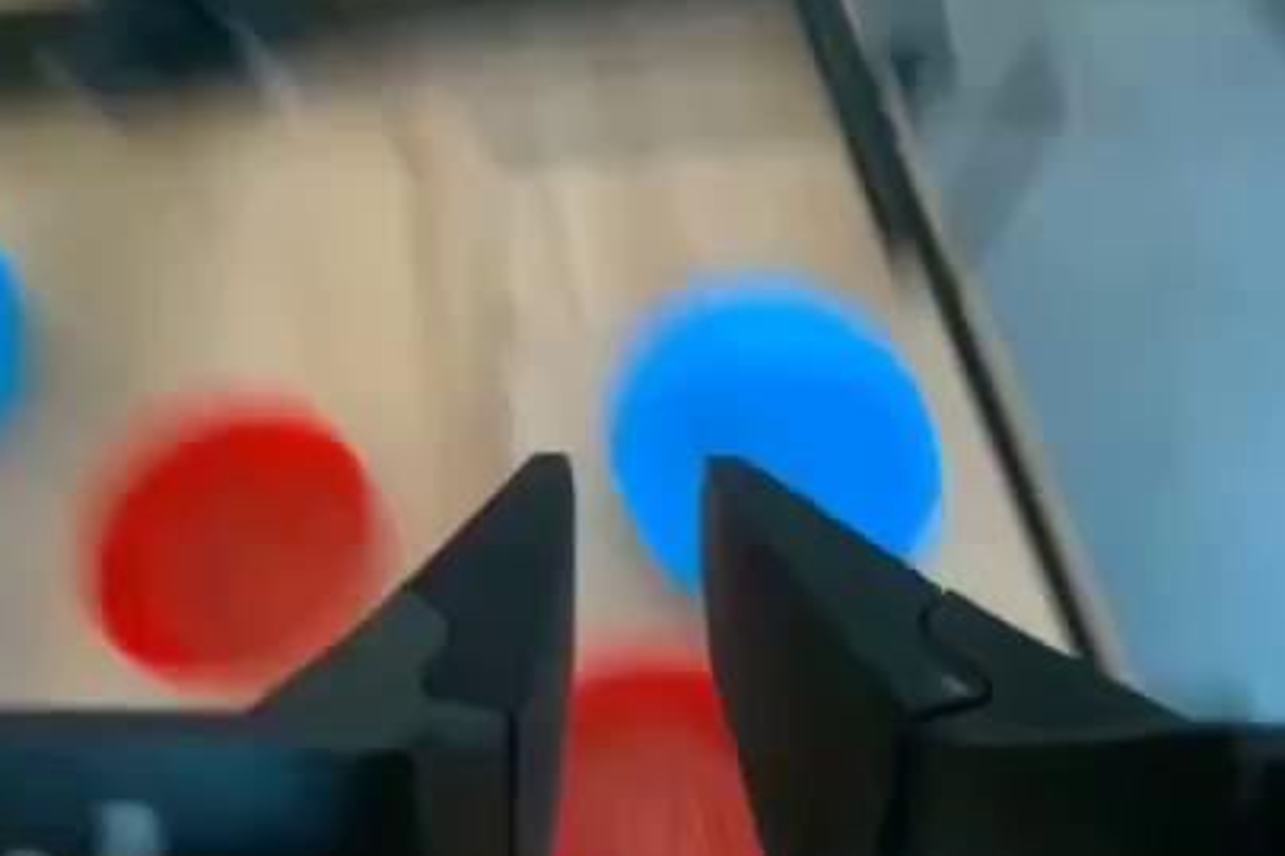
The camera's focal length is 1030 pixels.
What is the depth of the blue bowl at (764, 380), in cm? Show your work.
True size ≈ 14.8 cm
Opposite edges: (610, 448), (923, 407)
Size in the image = √((923 − 610)² + (448 − 407)²) = 316 px
Distance from the camera = focal length × true size ÷ size in the image = 1030 × 14.8 ÷ 316 = 48.2 cm
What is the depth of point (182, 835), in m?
0.033
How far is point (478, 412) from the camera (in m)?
0.564
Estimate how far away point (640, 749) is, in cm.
41.8
